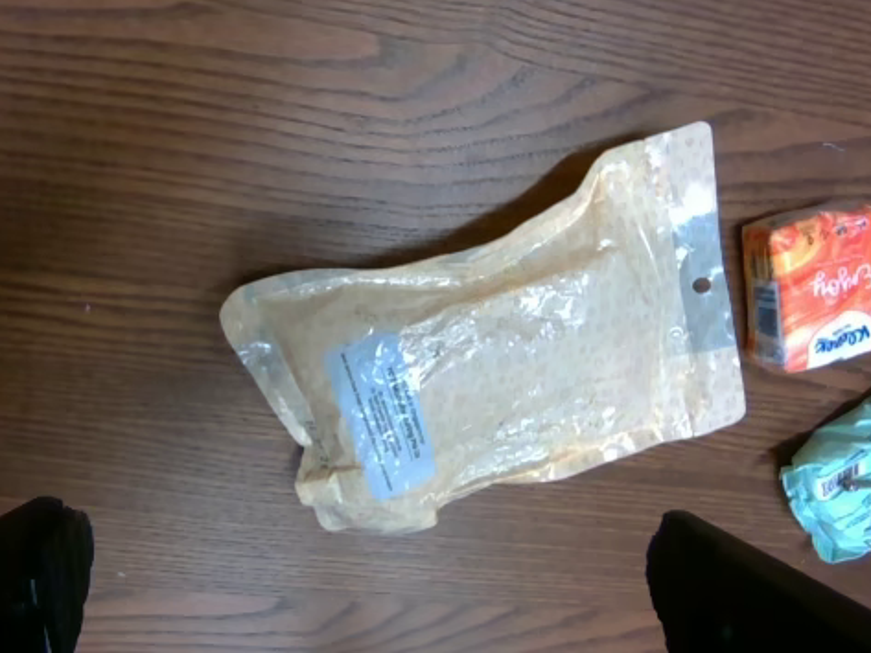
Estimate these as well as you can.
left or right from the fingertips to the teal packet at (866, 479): right
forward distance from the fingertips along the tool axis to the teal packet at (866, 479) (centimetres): 18.1
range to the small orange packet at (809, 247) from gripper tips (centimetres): 29.0
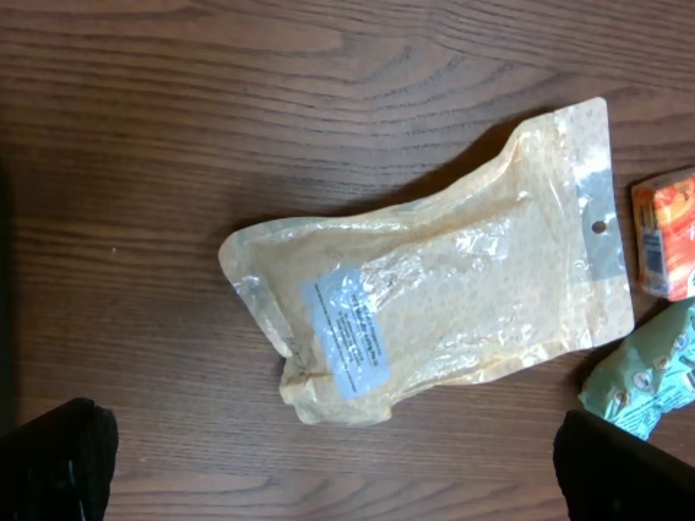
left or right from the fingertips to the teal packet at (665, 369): right
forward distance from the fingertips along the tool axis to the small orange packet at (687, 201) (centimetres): 19.5
